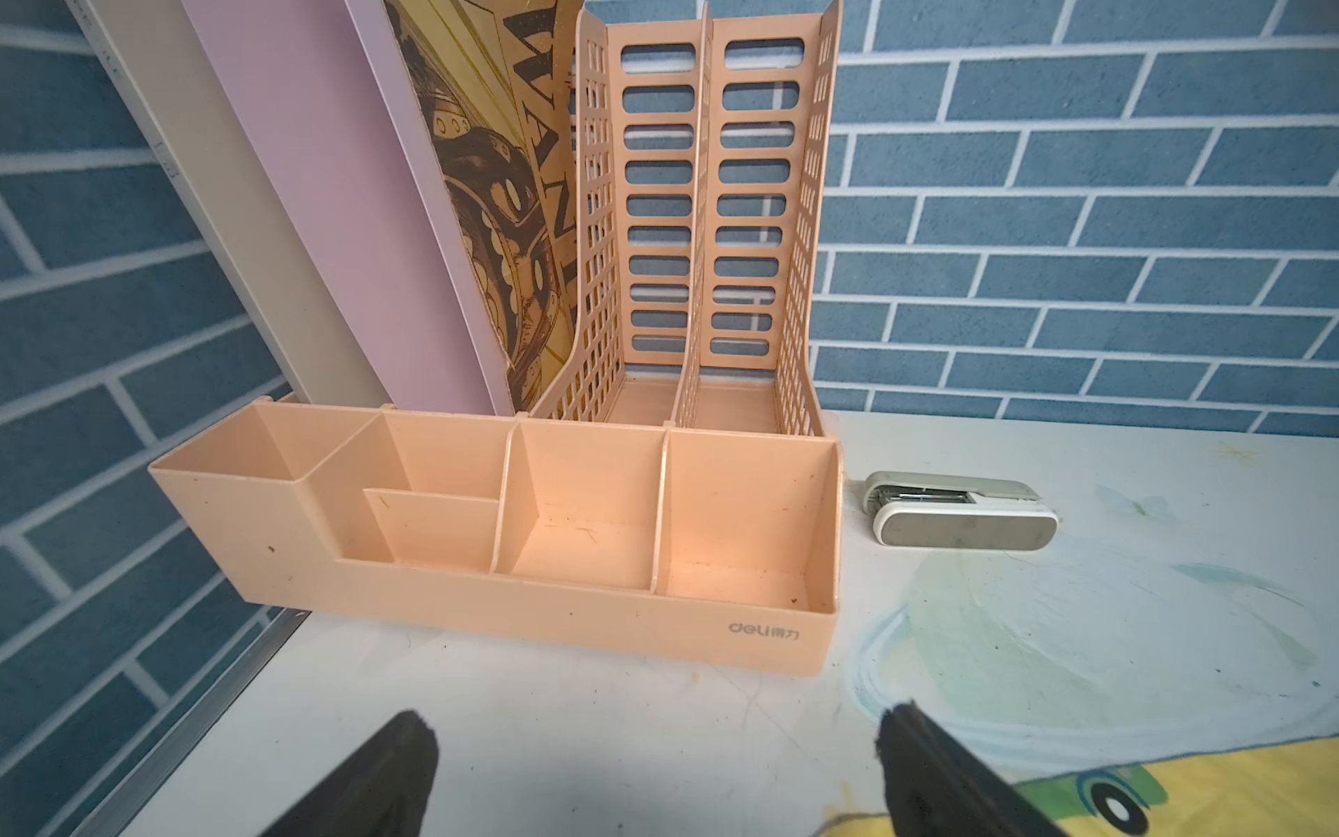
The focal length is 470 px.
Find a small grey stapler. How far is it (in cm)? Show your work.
Location: (927, 510)
Edges: (958, 547), (961, 477)
Apparent size = √((961 − 958)² + (547 − 477)²) = 70 px
Real size ≈ 4.7 cm
Depth = focal length × real size / apparent size = 470 × 4.7 / 70 = 31.6 cm
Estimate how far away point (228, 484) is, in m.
0.225
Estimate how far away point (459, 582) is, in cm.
23.4
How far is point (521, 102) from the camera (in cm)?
29.6
